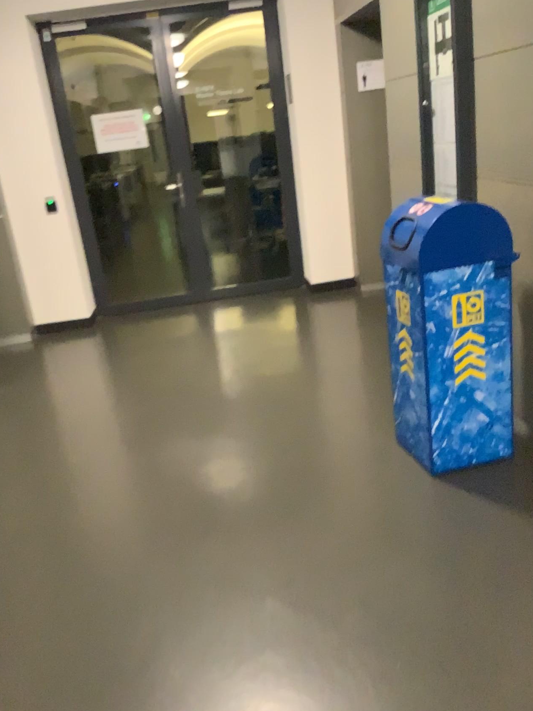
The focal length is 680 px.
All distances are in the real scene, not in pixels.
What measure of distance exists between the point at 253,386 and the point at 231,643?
84.4 inches

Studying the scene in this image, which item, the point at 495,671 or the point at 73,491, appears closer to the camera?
the point at 495,671

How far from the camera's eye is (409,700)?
1.77 meters

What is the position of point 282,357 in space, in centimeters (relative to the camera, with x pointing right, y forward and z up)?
(10, 448, -1)

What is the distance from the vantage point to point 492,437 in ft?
8.96

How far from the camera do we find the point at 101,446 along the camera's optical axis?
11.4 feet

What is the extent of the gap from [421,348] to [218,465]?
1.09 metres

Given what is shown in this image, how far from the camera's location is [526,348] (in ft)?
8.88

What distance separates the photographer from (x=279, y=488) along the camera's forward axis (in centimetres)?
289

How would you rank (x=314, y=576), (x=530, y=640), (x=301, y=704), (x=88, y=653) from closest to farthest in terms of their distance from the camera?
(x=301, y=704) < (x=530, y=640) < (x=88, y=653) < (x=314, y=576)

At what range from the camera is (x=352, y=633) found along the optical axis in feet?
6.63

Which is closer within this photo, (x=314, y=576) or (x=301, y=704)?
(x=301, y=704)

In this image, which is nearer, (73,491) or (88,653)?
(88,653)

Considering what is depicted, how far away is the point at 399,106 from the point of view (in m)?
3.82

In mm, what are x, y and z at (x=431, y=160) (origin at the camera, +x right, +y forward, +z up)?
(861, 3545, 1016)

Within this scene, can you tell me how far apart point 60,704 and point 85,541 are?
801 mm

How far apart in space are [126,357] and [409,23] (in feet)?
9.31

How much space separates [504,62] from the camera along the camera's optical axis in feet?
8.58

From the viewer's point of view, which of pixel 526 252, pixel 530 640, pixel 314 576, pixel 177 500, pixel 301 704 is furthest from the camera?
pixel 177 500

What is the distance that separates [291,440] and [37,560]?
130cm

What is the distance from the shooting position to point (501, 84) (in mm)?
2664

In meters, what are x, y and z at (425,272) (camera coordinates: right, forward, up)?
(0.59, 2.54, 0.31)

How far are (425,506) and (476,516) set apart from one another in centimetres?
19
